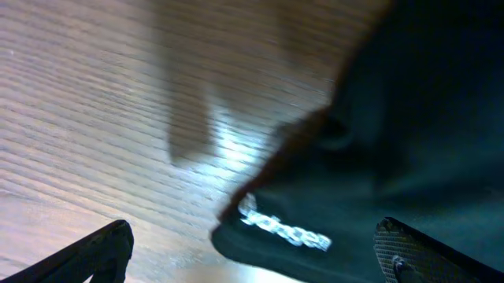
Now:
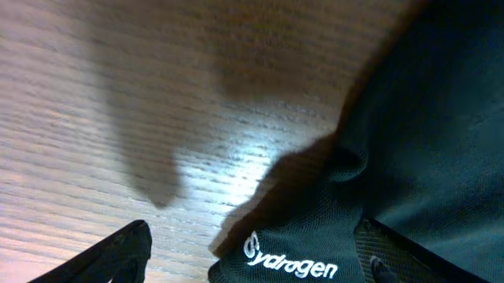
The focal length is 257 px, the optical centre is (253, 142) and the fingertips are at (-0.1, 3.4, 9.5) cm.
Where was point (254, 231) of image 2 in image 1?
[248, 191]
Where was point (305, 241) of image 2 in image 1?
[297, 207]
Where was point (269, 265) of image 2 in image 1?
[264, 227]
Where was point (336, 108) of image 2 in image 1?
[328, 83]
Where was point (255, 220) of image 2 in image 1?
[254, 186]
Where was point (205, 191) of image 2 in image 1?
[212, 156]
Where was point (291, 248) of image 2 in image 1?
[284, 212]
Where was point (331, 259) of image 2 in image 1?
[324, 229]
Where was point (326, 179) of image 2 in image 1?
[317, 147]
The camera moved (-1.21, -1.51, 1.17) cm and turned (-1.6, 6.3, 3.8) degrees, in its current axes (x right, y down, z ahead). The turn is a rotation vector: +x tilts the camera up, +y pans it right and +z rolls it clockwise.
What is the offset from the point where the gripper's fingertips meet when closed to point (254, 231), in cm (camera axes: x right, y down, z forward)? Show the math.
In image 1: (248, 191)
Lens distortion: small
Without the rotation = (248, 191) rotated by (1.6, -6.3, -3.8) degrees = (223, 185)
Parallax in y = 185 - 231 = -46 px
Pixels from centre = 185 - 142 = 43 px
Depth = (focal length * move down - pixels from centre * move ahead) / parallax = (257 * (-1.51) - 43 * 1.17) / (-46) = (-388.07 - 50.31) / (-46) = -438.38 / (-46) = 9.5 cm
Right of the camera = (x - centre x) * depth / focal length = (254 - 253) * 9.5 / 257 = 0.0 cm
Down from the camera = (y - centre y) * depth / focal length = (231 - 142) * 9.5 / 257 = 3.3 cm
Offset = (right, down, depth) - fingertips = (0.0, 3.3, 9.5) - (-0.1, 3.4, 9.5) = (0.1, -0.1, 0.0) cm
Would the fingertips close on that exact spot? yes
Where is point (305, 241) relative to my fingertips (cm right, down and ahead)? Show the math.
In image 1: (297, 207)
Lens distortion: small
Without the rotation = (297, 207) rotated by (1.6, -6.3, -3.8) degrees = (272, 197)
Parallax in y = 197 - 241 = -44 px
Pixels from centre = 197 - 142 = 55 px
Depth = (focal length * move down - pixels from centre * move ahead) / parallax = (257 * (-1.51) - 55 * 1.17) / (-44) = (-388.07 - 64.35) / (-44) = -452.42 / (-44) = 10.3 cm
Right of the camera = (x - centre x) * depth / focal length = (305 - 253) * 10.3 / 257 = 2.1 cm
Down from the camera = (y - centre y) * depth / focal length = (241 - 142) * 10.3 / 257 = 4.0 cm
Offset = (right, down, depth) - fingertips = (2.1, 4.0, 10.3) - (-0.1, 3.4, 9.5) = (2.2, 0.6, 0.8) cm
Would the fingertips close on that exact spot? maybe
